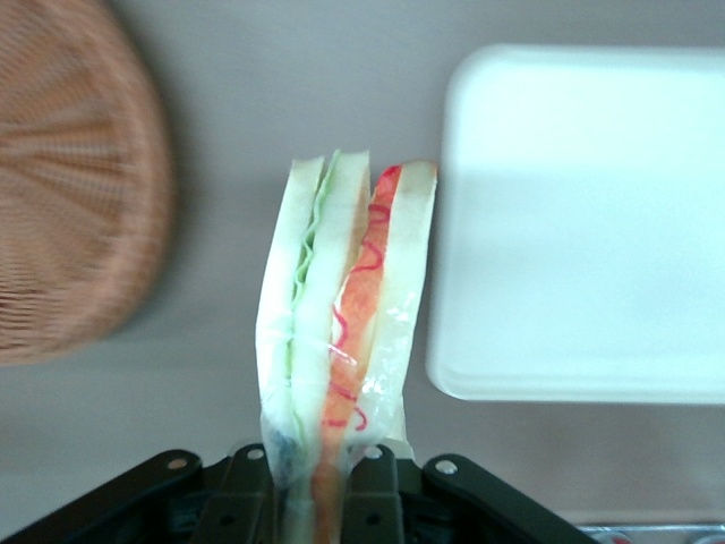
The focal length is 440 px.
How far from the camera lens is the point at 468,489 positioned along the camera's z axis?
10.0 cm

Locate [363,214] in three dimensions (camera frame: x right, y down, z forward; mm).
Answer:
(-1, -22, 153)

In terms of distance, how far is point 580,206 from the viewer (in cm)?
32.0

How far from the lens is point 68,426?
15.75 inches

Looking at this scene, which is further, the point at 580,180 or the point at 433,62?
the point at 580,180

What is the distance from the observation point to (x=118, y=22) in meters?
0.28

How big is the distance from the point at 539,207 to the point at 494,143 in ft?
0.19

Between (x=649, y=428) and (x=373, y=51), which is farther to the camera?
(x=649, y=428)

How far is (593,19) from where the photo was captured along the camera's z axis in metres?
0.28

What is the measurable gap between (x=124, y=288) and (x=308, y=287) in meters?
0.21

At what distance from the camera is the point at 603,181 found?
1.028ft

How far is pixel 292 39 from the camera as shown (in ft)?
0.92

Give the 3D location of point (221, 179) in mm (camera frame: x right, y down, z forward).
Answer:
(-103, -70, 314)

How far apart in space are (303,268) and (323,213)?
2.1 centimetres

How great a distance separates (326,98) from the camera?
0.967ft

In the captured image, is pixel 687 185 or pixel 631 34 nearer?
pixel 631 34

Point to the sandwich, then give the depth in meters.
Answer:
[340,340], 0.137 meters

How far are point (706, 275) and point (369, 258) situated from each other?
1.071 feet
